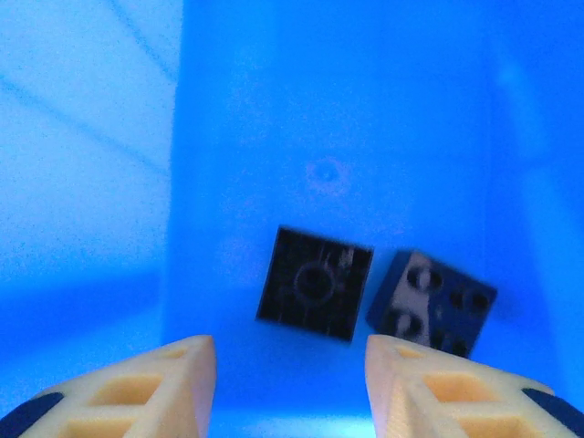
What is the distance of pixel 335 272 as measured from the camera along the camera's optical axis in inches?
4.63

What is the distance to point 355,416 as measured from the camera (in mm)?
136

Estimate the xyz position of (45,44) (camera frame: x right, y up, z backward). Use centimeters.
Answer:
(-5.3, 3.8, -7.7)

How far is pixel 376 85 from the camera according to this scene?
145 mm

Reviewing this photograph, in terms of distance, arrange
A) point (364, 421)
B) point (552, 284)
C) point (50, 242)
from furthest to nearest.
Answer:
point (364, 421) → point (552, 284) → point (50, 242)

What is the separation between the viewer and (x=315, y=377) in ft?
0.447

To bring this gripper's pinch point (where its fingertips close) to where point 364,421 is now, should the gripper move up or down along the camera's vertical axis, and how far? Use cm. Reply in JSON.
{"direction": "down", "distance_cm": 4.2}

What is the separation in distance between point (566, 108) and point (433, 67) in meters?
0.054

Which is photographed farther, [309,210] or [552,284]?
[309,210]

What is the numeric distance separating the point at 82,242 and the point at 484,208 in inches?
5.45

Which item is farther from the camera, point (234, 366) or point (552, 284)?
point (234, 366)

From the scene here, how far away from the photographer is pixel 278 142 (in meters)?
0.145

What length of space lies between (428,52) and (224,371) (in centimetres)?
15.2

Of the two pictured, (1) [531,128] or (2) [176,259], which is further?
(2) [176,259]

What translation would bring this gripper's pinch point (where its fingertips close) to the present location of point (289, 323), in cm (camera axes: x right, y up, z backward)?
(0.0, 0.2, -2.4)

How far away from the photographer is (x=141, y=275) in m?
0.122

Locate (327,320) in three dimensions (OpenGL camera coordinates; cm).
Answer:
(1.3, -3.3, -11.6)

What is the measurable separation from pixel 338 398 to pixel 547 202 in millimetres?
99

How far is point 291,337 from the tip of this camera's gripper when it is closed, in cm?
4.6

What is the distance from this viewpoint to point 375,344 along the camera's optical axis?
0.083 meters

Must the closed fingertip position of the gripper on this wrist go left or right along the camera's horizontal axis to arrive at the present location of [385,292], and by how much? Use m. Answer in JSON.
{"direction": "right", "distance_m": 0.035}

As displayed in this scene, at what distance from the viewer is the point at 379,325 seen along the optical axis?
0.121m

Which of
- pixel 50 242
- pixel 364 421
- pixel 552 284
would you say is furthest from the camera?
pixel 364 421

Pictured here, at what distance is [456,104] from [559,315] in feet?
0.282

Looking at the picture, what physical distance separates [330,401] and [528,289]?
8.0 cm

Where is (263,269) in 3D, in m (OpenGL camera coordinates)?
(-0.009, -0.019, -0.140)

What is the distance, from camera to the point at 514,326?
0.116m
